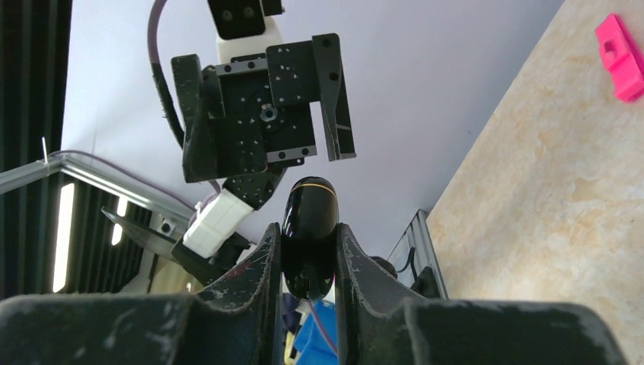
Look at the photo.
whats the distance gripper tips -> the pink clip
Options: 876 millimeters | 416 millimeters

416 millimeters

